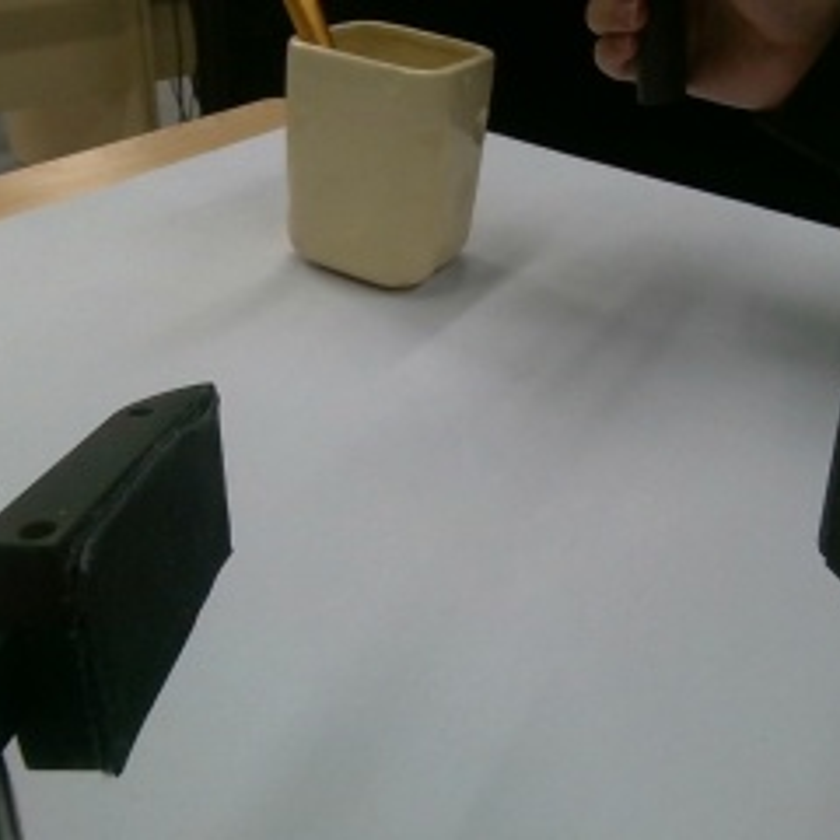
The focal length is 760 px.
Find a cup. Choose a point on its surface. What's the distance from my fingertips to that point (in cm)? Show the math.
Where the fingertips would meet: at (515, 433), depth ≈ 11.2 cm
Cup: at (390, 96), depth ≈ 33.4 cm
Forward = object depth - fingertip depth = 33.4 - 11.2 = 22.2 cm
Right of the fingertips ≈ -3.5 cm
Down from the fingertips ≈ -14.5 cm
Distance = sqrt(forward^2 + right^2 + down^2) = sqrt(22.2^2 + (-3.5)^2 + (-14.5)^2) = 26.7 cm
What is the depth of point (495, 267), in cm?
43.2
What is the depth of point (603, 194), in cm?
54.2
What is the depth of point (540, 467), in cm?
30.1
